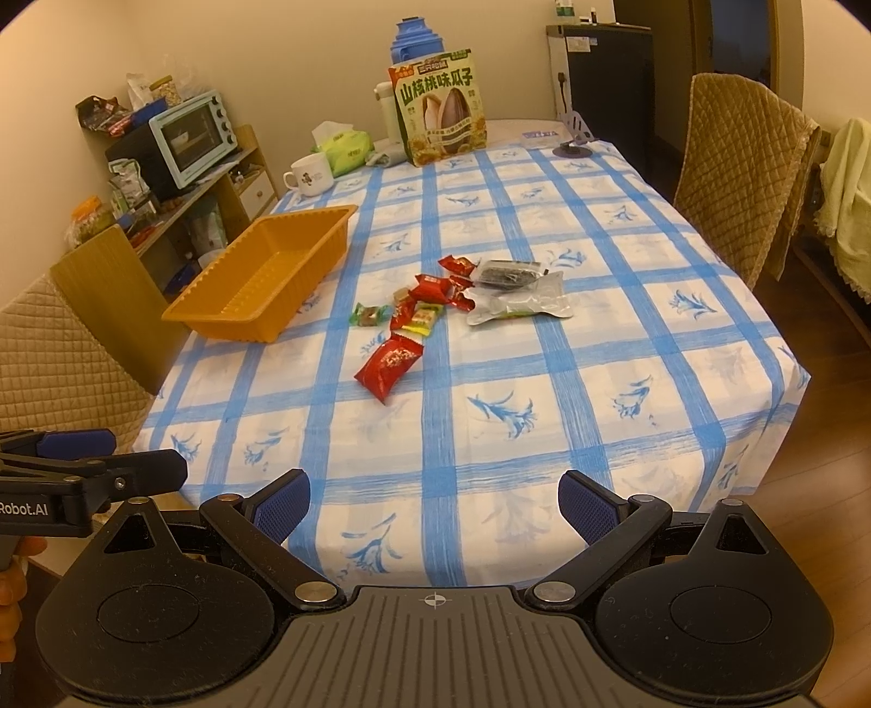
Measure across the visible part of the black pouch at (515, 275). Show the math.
Real size ≈ 8.4 cm
Edges: (470, 273), (542, 277)
Size in pixels = √((542 − 470)² + (277 − 273)²) = 72 px
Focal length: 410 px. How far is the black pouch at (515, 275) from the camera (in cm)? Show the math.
Distance from the camera = focal length × real size / size in pixels = 410 × 8.4 / 72 = 47.8 cm
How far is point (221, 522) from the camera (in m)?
0.075
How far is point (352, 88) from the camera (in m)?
1.237
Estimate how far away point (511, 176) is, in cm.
69.0
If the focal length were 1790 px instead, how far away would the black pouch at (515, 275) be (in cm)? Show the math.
Distance from the camera = focal length × real size / size in pixels = 1790 × 8.4 / 72 = 208.8 cm
